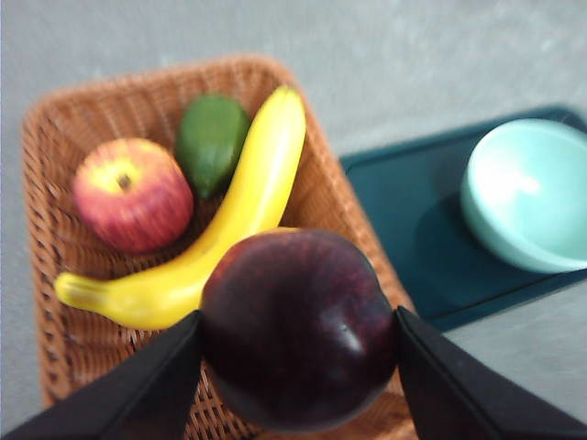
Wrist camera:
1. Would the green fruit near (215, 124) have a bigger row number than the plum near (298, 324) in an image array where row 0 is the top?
No.
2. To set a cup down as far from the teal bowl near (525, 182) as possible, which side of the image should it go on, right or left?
Left.
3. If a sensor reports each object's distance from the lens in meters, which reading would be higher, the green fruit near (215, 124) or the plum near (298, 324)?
The green fruit.
